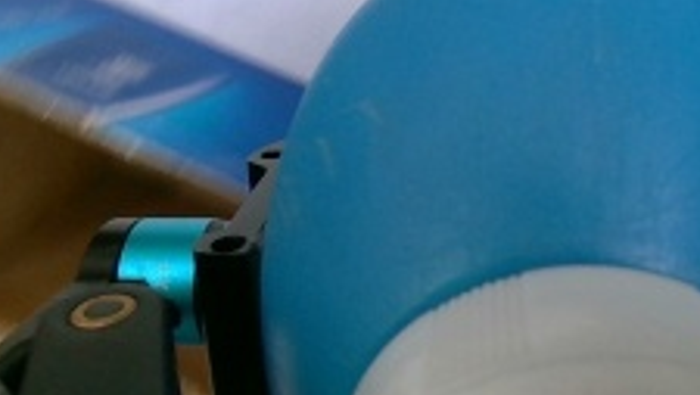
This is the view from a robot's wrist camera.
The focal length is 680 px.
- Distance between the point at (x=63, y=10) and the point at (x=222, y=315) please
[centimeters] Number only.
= 28.0
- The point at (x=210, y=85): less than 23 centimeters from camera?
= No.
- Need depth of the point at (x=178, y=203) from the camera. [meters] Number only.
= 0.417
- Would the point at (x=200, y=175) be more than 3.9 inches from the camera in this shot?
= Yes.
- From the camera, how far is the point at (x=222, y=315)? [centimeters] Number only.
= 9.9
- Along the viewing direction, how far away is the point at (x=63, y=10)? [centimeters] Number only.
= 33.2
